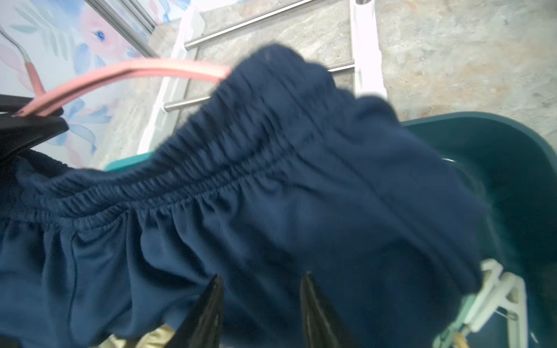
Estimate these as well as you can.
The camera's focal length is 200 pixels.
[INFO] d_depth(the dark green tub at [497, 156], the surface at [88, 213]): 61 mm
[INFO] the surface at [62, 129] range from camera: 142 mm
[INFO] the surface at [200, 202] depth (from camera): 119 mm
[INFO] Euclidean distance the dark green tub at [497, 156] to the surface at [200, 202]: 268 mm
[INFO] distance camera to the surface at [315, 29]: 368 mm
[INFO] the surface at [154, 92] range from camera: 510 mm
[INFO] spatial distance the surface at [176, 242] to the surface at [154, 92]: 514 mm
